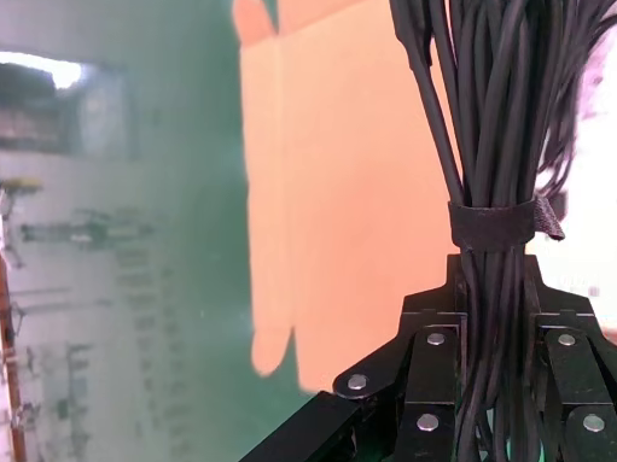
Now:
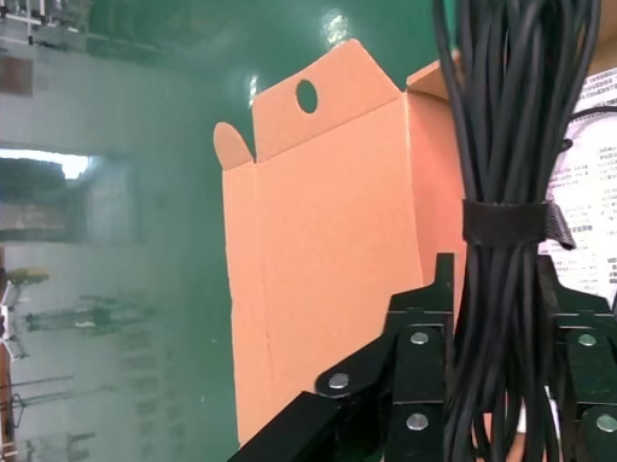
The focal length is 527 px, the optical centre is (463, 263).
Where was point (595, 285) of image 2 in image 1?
out of view
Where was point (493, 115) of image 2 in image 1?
moved
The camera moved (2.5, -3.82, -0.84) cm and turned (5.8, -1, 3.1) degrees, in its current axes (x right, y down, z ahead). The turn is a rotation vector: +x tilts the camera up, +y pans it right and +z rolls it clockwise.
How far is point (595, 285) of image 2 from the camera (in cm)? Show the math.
Same point in image 1: out of view, so can't triangulate
Estimated depth: about 28.0 cm
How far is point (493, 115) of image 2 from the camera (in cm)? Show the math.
Same point in image 1: it moved, so can't triangulate
Estimated depth: about 12.9 cm
